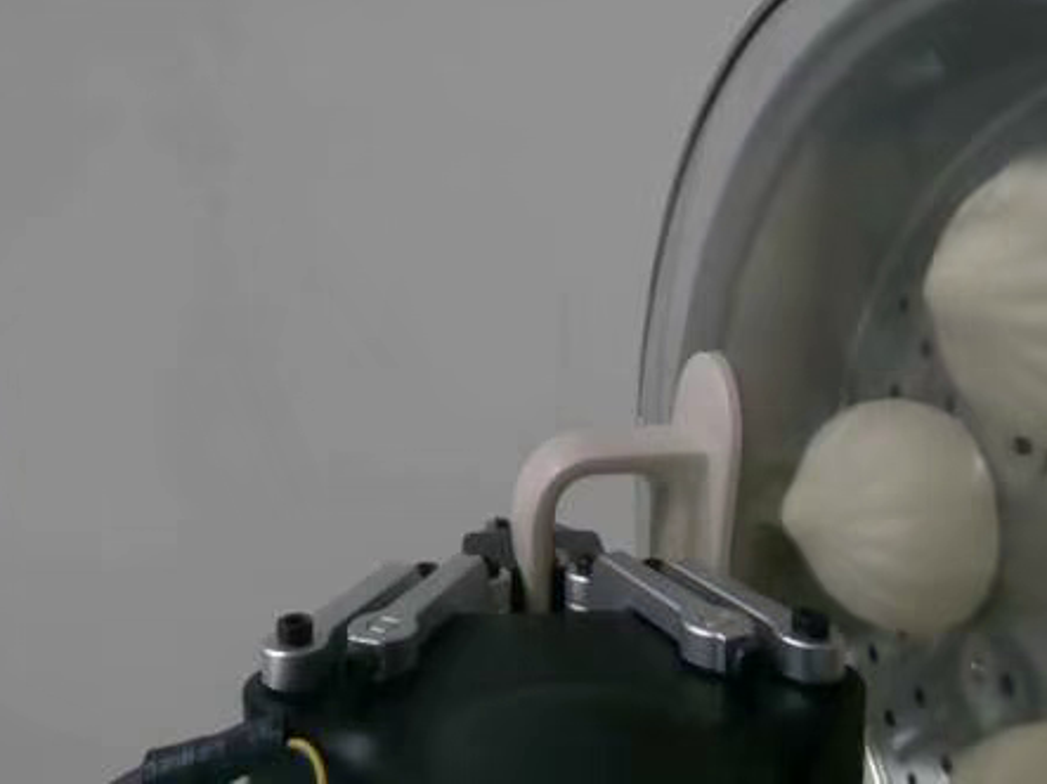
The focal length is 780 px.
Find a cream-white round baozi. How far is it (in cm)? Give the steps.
Pixel: (892, 523)
Endpoints: (855, 615), (943, 414)
Apparent size = sqrt((943 - 855)^2 + (615 - 414)^2) = 219 px
Physical size ≈ 7.3 cm
Distance from the camera = focal length * physical size / apparent size = 780 * 7.3 / 219 = 26.0 cm
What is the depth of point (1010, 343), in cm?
18.1
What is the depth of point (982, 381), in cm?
19.6
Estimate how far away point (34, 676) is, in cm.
48.7
